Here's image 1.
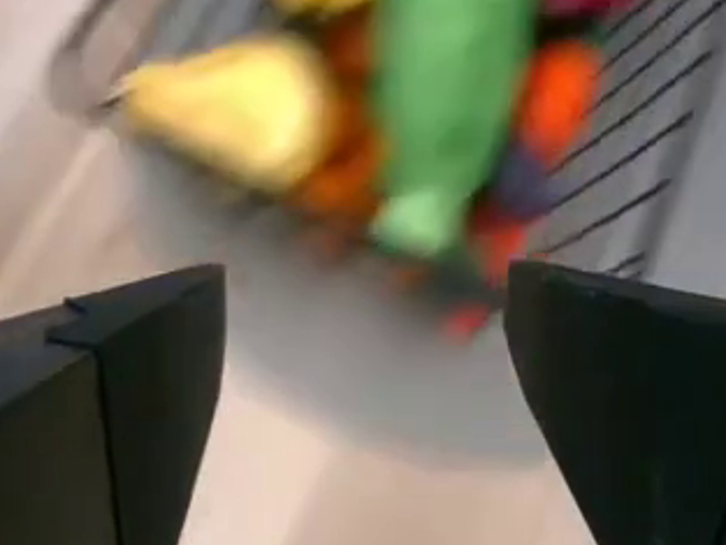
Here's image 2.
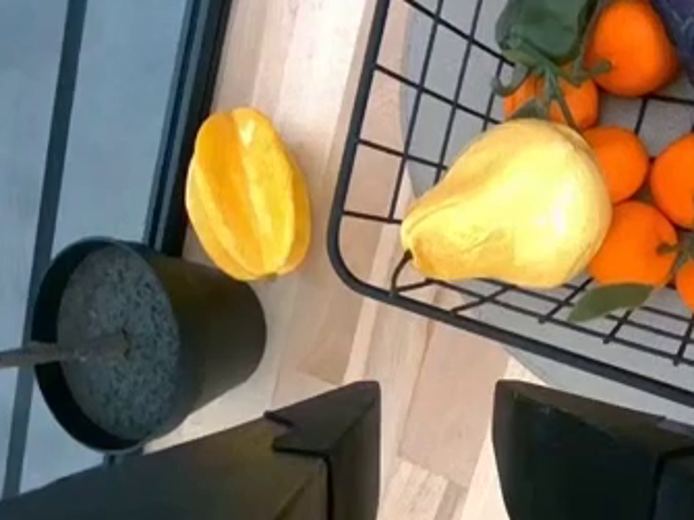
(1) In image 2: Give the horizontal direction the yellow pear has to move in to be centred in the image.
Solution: left
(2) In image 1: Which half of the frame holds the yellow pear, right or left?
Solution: left
